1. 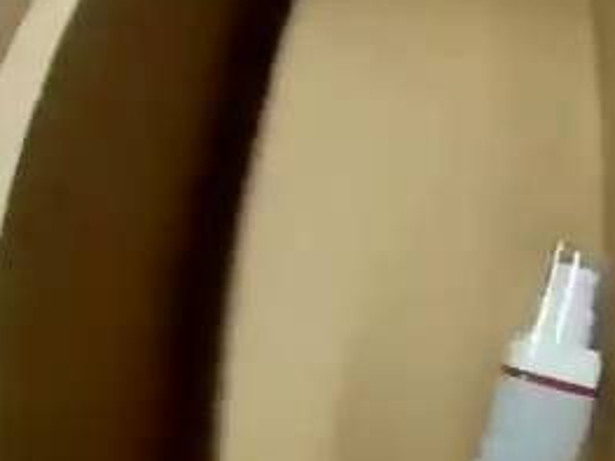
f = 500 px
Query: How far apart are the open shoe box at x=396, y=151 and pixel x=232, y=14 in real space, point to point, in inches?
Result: 3
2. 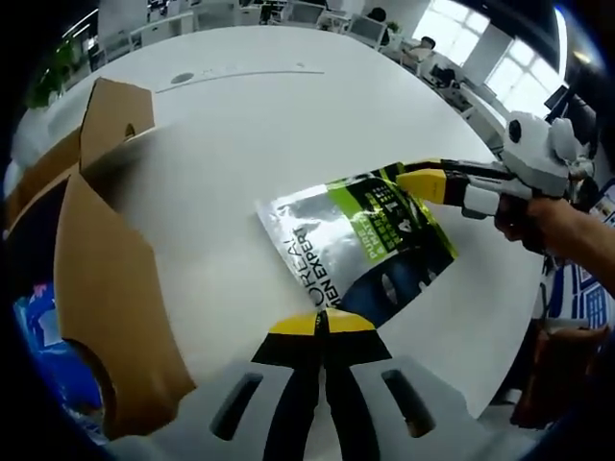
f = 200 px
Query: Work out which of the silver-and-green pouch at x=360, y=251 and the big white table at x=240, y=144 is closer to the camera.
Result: silver-and-green pouch
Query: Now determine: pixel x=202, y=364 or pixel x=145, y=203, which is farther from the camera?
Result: pixel x=145, y=203
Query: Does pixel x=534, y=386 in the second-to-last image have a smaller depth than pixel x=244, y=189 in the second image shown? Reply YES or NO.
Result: YES
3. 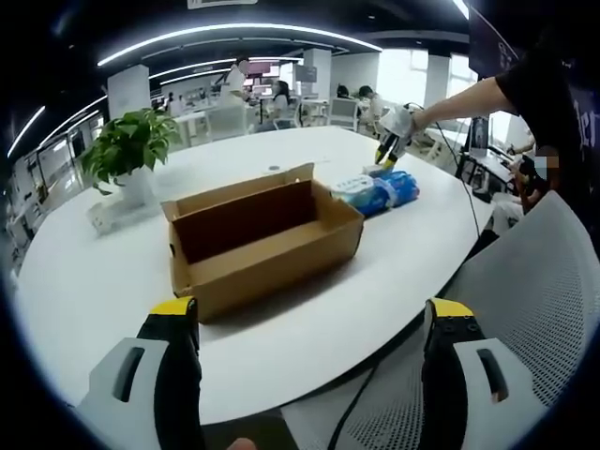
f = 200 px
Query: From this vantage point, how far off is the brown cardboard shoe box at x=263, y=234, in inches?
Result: 15
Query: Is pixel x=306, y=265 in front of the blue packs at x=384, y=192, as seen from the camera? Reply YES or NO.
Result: YES
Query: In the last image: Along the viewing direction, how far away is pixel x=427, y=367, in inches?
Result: 2
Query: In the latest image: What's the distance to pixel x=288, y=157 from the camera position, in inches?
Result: 30
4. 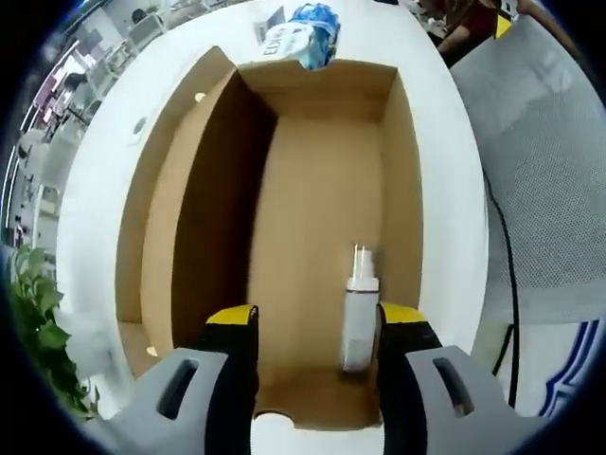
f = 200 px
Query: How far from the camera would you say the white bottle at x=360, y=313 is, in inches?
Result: 6
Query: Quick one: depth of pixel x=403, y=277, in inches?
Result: 5
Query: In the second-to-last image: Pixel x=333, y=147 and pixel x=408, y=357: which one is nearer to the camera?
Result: pixel x=408, y=357
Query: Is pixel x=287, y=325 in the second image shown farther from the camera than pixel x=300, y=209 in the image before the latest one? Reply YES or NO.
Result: NO
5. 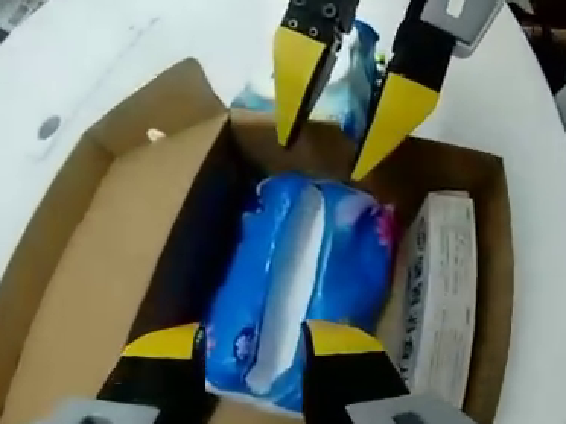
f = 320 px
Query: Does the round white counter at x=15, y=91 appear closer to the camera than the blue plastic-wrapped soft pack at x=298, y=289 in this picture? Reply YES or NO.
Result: NO
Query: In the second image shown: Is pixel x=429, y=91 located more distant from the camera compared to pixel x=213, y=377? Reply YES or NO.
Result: YES
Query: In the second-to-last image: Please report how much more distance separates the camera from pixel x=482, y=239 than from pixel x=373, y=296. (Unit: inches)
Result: 1
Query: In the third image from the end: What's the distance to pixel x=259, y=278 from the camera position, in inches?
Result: 10
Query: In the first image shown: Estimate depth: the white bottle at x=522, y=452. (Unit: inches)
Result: 5
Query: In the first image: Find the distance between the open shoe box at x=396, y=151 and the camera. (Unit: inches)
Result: 7
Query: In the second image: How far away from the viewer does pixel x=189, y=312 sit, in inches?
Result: 4
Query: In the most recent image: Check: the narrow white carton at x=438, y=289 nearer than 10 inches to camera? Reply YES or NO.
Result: YES
